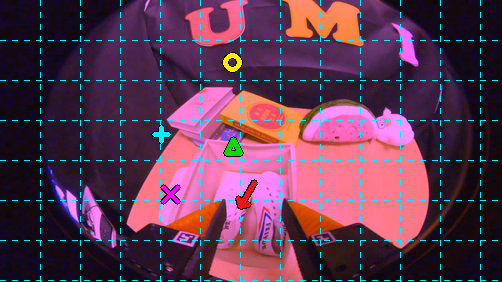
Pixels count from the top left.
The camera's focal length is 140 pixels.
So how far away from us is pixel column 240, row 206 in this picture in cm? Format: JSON {"result_cm": 26.5}
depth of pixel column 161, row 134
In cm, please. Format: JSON {"result_cm": 80.5}
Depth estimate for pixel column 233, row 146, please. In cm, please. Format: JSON {"result_cm": 28.7}
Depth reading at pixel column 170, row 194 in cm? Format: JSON {"result_cm": 36.3}
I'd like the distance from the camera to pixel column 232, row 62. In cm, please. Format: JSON {"result_cm": 57.6}
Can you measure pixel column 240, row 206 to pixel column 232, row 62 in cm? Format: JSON {"result_cm": 66.0}
